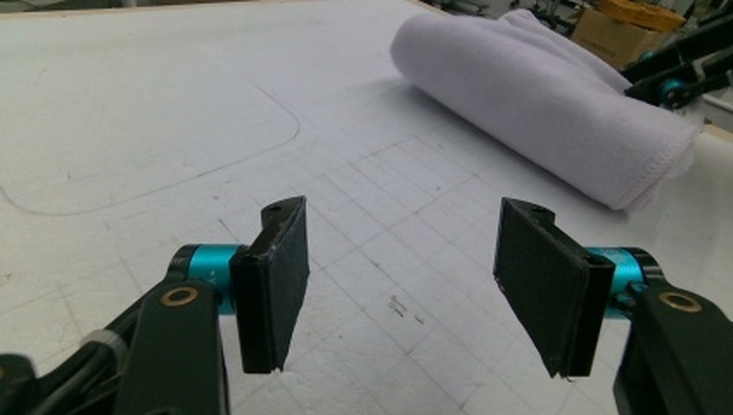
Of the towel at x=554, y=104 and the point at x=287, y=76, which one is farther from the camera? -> the point at x=287, y=76
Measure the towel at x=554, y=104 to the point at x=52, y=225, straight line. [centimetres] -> 25.3 centimetres
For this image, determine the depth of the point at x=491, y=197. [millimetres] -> 214 millimetres
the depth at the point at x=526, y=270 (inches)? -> 3.5 inches
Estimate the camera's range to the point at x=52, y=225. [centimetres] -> 14.7 centimetres
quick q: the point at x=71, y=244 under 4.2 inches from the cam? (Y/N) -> N
